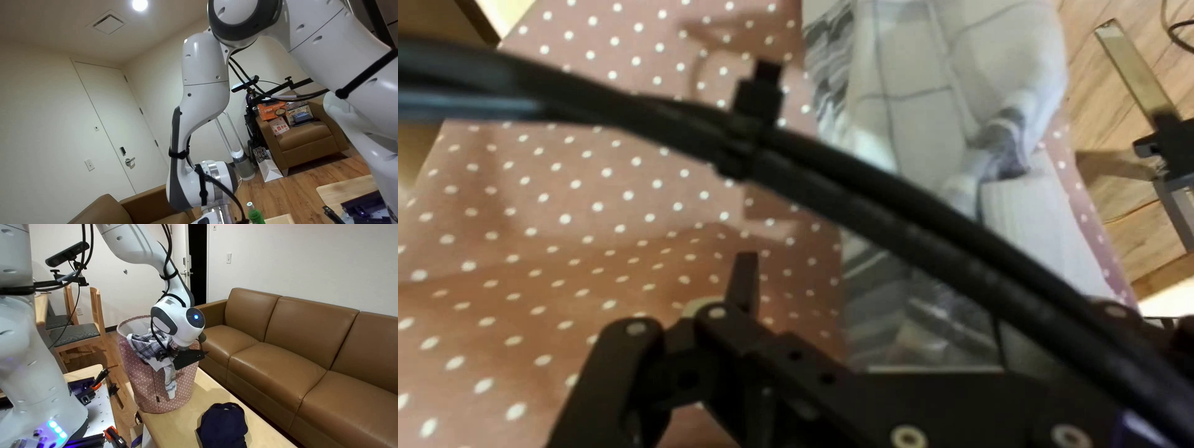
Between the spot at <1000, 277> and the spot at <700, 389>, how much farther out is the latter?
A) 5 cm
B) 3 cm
B)
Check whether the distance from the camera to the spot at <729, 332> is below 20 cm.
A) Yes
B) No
A)
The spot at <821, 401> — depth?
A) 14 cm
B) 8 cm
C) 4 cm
B)
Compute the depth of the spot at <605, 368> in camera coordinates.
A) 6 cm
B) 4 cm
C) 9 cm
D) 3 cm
C)
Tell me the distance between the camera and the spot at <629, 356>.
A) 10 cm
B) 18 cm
A)
